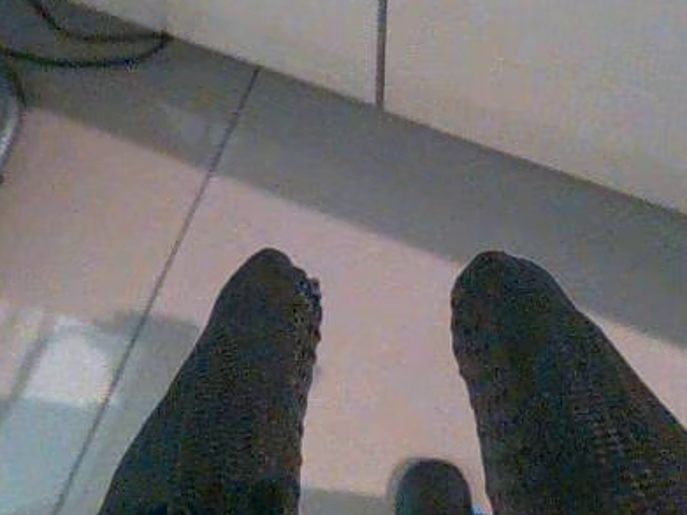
Guess how far the spot at 143,252 is from the lens.
[A] 16.3 inches
[B] 72.8 inches
[C] 44.3 inches
[D] 26.9 inches
[D]
How far off is the spot at 487,461 from the spot at 150,183?
[A] 55.3 inches
[B] 25.9 inches
[B]
Does the spot at 150,183 fall at a range of less than 20 inches from the camera?
[A] Yes
[B] No
[B]
How much farther into the scene does the spot at 18,471 lie than the spot at 241,333?
[A] 10.7 inches
[B] 22.5 inches
[B]
